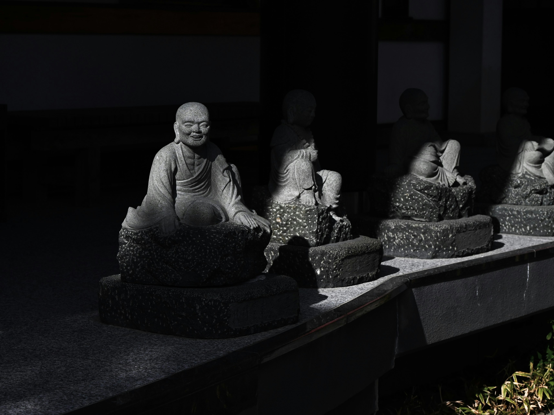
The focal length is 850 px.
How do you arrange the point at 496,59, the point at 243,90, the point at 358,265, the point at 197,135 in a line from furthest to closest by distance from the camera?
the point at 496,59
the point at 243,90
the point at 358,265
the point at 197,135

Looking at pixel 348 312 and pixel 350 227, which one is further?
pixel 350 227

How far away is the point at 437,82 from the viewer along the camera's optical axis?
13093 millimetres

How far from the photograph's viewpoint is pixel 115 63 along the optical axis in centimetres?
915

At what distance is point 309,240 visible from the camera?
16.3 ft

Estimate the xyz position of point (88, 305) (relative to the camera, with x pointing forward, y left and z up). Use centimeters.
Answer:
(458, 102, -53)

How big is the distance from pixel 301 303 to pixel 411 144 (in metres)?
1.81

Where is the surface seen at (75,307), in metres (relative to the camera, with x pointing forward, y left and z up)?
(4.53, 1.08, -0.53)

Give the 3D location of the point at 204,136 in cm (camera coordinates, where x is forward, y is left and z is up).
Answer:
(415, 35, 35)

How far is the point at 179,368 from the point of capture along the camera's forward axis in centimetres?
355

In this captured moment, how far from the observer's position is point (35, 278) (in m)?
5.19

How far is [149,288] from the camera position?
160 inches

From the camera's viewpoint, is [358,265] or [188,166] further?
[358,265]

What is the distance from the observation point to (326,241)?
505 cm

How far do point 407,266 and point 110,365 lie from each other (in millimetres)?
2505

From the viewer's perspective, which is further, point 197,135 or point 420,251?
point 420,251

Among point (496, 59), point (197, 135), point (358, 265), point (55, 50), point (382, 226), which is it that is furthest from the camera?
point (496, 59)

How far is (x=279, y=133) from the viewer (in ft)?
17.1

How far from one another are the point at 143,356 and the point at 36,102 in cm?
542

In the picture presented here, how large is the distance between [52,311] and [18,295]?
0.44 meters

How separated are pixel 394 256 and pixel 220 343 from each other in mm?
2275

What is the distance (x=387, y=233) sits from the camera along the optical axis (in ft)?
19.4

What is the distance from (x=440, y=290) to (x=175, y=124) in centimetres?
202
